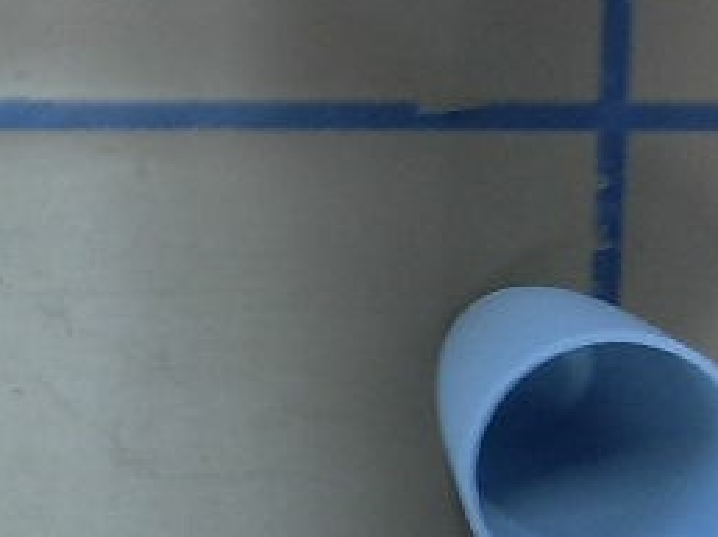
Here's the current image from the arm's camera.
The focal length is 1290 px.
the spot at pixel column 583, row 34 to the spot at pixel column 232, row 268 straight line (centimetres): 13.9
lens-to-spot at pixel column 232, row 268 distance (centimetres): 43.6
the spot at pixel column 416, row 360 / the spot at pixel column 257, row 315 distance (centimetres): 5.7
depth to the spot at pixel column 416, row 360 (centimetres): 45.3
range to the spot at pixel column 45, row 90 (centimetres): 41.5
